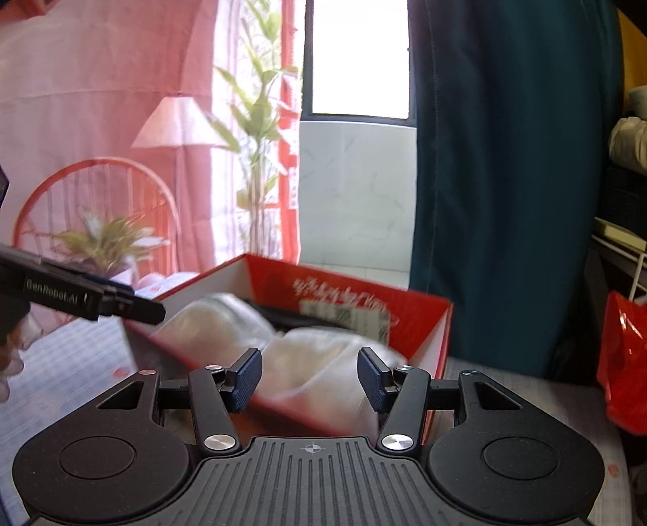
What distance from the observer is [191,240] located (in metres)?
0.73

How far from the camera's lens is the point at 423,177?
391 mm

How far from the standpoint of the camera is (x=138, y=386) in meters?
0.08

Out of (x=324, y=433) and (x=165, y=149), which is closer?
(x=324, y=433)

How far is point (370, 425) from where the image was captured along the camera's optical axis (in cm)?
17.4

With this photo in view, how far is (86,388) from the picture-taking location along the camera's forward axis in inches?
12.89

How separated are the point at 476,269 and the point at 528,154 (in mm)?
187

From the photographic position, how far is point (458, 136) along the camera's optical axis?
34.4 cm

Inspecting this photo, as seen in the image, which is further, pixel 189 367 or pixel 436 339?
pixel 436 339

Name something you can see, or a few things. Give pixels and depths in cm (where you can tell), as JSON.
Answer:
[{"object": "red plastic bag", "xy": [623, 364]}, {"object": "red cardboard box", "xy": [421, 324], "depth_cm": 35.3}]

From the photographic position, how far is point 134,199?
0.56 meters

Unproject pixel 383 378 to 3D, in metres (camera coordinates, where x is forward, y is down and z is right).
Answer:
(0.096, 0.032, 0.025)

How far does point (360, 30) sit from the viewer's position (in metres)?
1.55

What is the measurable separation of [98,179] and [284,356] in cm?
52.8

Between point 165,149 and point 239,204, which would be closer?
point 165,149

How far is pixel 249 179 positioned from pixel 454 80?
0.65 m

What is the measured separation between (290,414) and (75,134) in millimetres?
598

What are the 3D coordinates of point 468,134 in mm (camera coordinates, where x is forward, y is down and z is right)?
(335, -204, 217)
